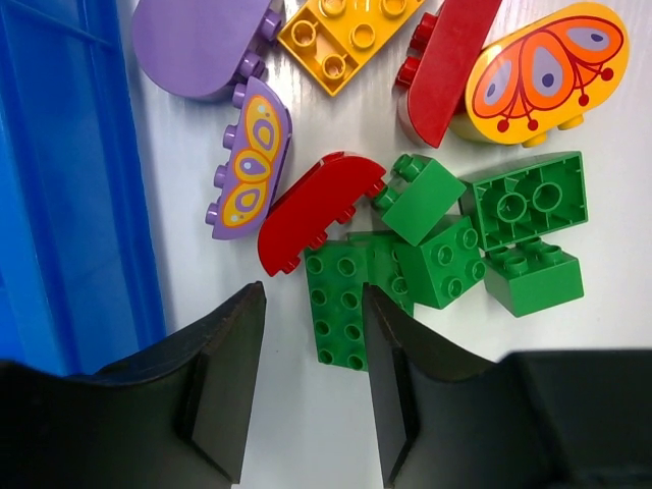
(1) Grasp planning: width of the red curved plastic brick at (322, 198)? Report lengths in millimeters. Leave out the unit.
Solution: 21
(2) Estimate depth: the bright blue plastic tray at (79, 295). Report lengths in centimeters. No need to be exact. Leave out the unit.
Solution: 12
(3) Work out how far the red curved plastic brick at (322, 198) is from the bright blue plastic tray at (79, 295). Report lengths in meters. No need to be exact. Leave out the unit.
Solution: 0.09
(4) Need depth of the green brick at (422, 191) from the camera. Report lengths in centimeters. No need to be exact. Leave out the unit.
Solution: 16
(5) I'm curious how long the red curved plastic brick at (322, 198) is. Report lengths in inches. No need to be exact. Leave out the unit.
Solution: 2
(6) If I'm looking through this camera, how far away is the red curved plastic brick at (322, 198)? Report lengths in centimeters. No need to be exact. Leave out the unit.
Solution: 16
